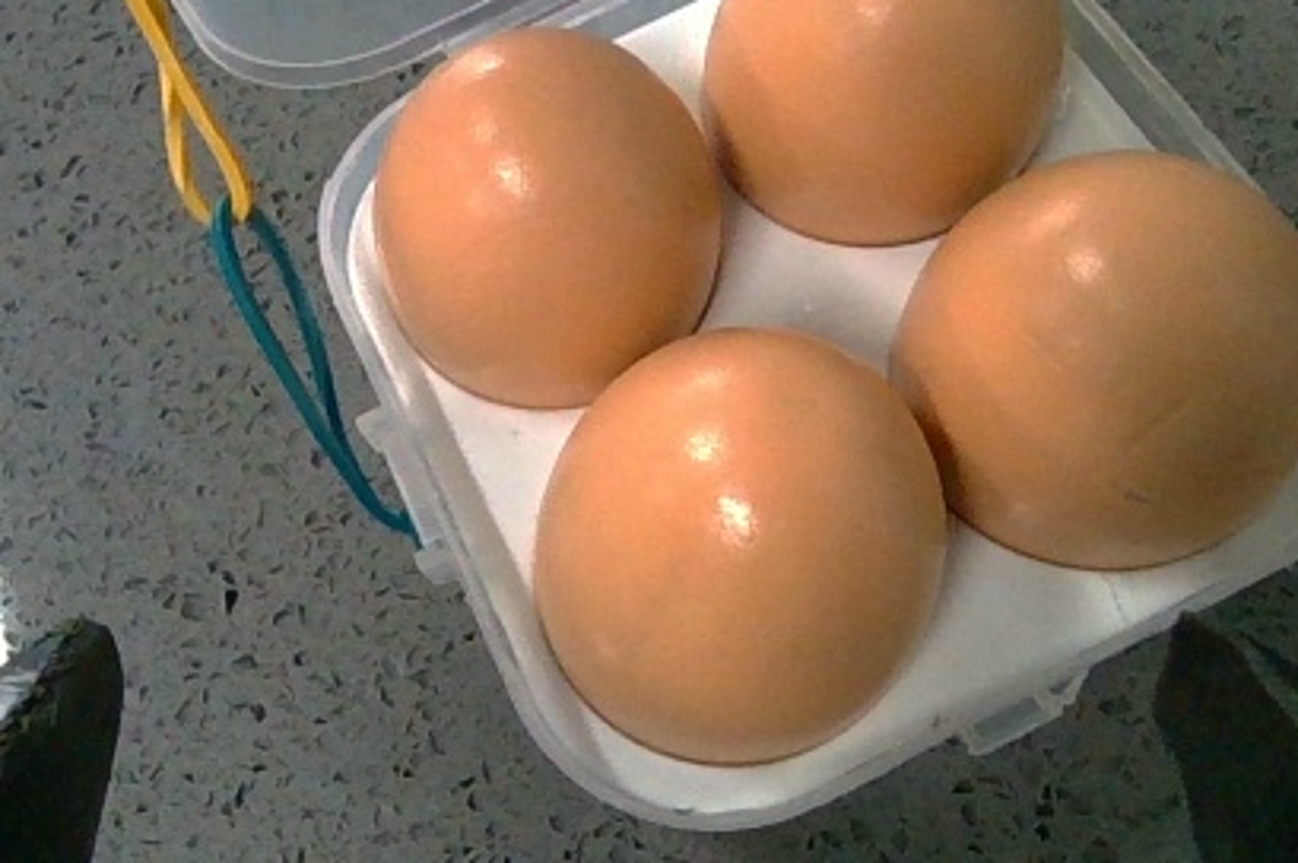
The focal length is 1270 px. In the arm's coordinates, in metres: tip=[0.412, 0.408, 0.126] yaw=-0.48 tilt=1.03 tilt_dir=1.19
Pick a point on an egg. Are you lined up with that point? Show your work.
Egg: at (741, 540)
Spot straight below the gripper: (636, 746)
Offset right in the picture ≈ 0.011 m
Offset up in the picture ≈ 0.015 m
Picture right, in the arm's axes = (cos(yaw), sin(yaw)) = (cos(-0.48), sin(-0.48)) = (0.887, -0.462)
Picture up, in the arm's axes = (-sin(yaw), cos(yaw)) = (0.462, 0.887)
Move = offset right * picture right + offset up * picture up = 0.011 * (0.887, -0.462) + 0.015 * (0.462, 0.887) = (0.017, 0.008) m
New position = tip + move = (0.412, 0.408) + (0.017, 0.008) = (0.429, 0.416) m
Length of the move = sqrt(0.017^2 + 0.008^2) = 0.019 m
Lined up (within 0.02 m)? 0.019 < 0.02, so yes
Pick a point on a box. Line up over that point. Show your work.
Box: at (1029, 645)
Spot straight below the gripper: (636, 746)
Offset right in the picture ≈ 0.041 m
Offset up in the picture ≈ 0.011 m
Picture right, in the arm's axes = (cos(yaw), sin(yaw)) = (cos(-0.48), sin(-0.48)) = (0.887, -0.462)
Picture up, in the arm's axes = (-sin(yaw), cos(yaw)) = (0.462, 0.887)
Move = offset right * picture right + offset up * picture up = 0.041 * (0.887, -0.462) + 0.011 * (0.462, 0.887) = (0.041, -0.009) m
New position = tip + move = (0.412, 0.408) + (0.041, -0.009) = (0.453, 0.399) m
Length of the move = sqrt(0.041^2 + (-0.009)^2) = 0.042 m
Lined up already (within 0.02 m)? 0.042 >= 0.02, so no
